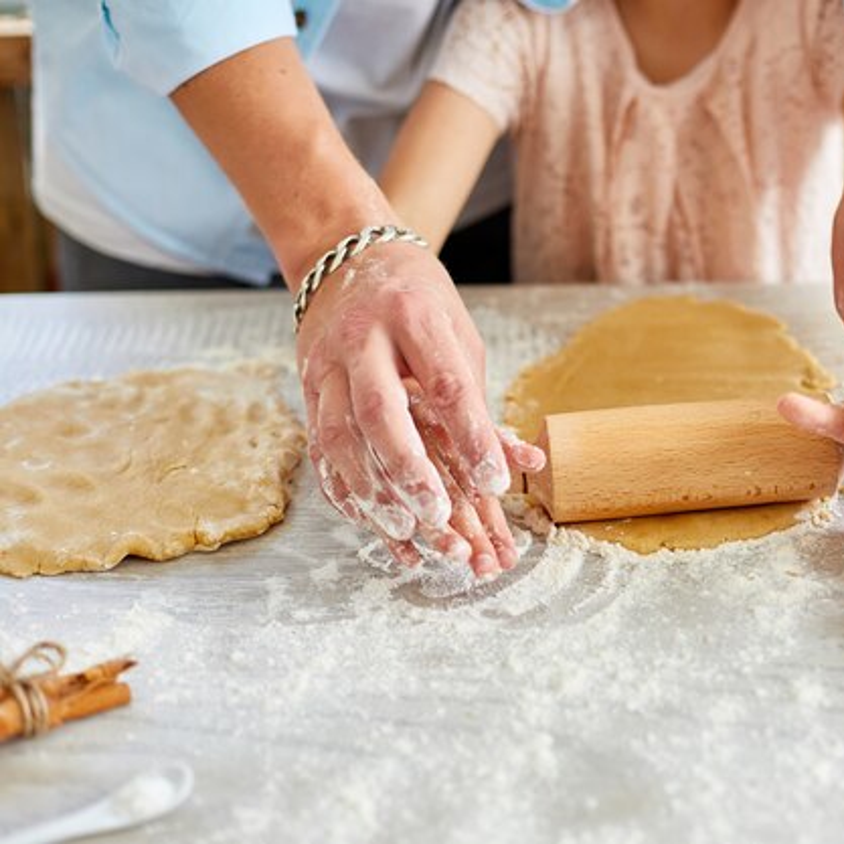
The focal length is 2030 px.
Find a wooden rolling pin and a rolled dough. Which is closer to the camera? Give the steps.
Wooden rolling pin: pixel (677, 462), depth ≈ 106.6 cm
Rolled dough: pixel (664, 377), depth ≈ 124.5 cm
Depths: 106.6 < 124.5
Closer to the camera: wooden rolling pin
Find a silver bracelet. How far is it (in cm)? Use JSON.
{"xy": [349, 254], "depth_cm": 110.1}
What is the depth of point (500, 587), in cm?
102.2
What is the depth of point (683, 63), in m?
1.419
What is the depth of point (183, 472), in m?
1.141
